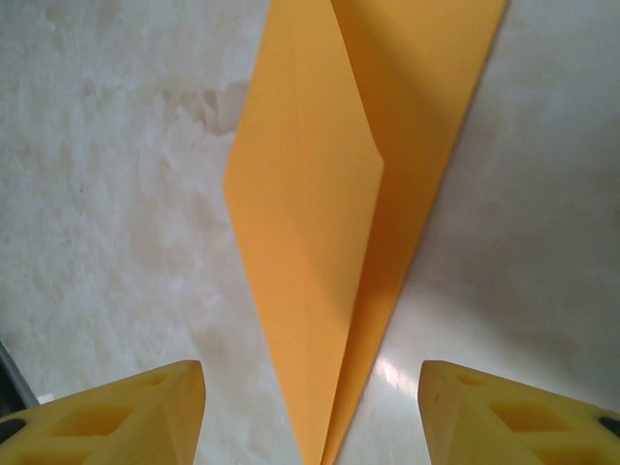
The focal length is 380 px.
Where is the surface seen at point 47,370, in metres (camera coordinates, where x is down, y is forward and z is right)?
(0.110, 0.309, -0.215)

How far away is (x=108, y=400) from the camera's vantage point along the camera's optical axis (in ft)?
0.234

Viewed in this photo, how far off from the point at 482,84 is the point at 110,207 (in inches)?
8.81

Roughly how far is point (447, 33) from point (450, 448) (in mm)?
116

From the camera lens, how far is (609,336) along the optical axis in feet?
0.318

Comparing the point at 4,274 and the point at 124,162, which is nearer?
the point at 124,162

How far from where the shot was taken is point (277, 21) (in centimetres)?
15.6

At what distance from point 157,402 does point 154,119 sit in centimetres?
18.2

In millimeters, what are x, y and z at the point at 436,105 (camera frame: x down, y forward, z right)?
(-42, 121, 40)

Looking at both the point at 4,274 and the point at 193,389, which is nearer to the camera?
the point at 193,389

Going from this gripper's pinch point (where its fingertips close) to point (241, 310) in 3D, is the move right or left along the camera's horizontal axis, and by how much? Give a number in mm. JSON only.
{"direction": "left", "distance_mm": 32}

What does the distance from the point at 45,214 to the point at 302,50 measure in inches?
10.69

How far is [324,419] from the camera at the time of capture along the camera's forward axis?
0.148 m

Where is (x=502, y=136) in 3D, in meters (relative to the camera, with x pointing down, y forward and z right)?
(-0.029, 0.111, 0.056)

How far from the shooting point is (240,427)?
0.177m

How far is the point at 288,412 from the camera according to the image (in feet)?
0.524

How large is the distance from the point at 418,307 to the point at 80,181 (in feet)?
0.822

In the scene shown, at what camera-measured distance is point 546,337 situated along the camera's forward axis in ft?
0.345

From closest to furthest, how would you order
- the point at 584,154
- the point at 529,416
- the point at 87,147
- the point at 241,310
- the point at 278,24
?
the point at 529,416
the point at 584,154
the point at 278,24
the point at 241,310
the point at 87,147

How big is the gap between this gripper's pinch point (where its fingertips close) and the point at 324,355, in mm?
54

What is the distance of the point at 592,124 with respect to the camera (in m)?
0.098

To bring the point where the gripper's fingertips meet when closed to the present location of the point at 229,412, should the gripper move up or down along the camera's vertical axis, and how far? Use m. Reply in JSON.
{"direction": "down", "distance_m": 0.049}

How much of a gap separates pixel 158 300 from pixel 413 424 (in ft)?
0.494

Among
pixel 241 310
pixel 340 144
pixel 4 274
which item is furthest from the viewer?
pixel 4 274

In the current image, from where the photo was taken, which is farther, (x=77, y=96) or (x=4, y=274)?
(x=4, y=274)

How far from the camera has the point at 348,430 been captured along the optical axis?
0.143 meters

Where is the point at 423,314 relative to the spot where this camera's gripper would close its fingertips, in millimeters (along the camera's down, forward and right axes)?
(-10, 32, 37)
